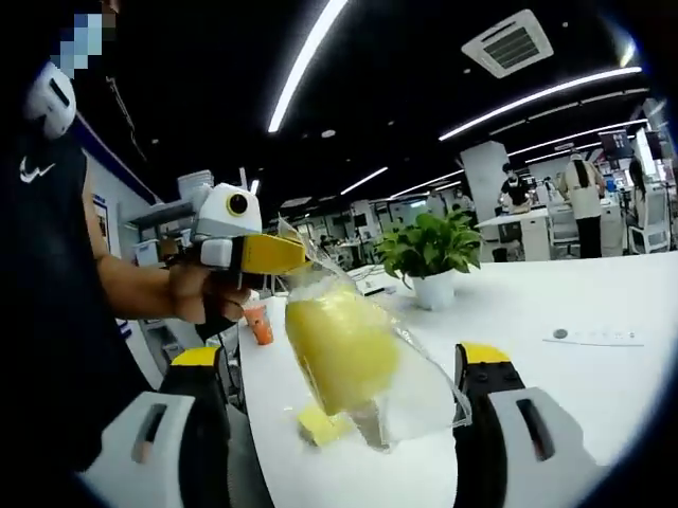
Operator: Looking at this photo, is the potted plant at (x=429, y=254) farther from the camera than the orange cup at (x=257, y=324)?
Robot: no
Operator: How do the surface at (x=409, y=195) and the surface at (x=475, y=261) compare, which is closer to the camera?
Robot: surface at (x=475, y=261)
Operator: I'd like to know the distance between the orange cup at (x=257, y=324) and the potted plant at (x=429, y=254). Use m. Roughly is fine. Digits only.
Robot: 0.6
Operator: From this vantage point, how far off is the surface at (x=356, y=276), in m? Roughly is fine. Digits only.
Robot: 1.6
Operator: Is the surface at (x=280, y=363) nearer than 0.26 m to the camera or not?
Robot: no
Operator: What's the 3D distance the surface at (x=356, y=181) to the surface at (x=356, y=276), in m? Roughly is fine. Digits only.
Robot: 4.4
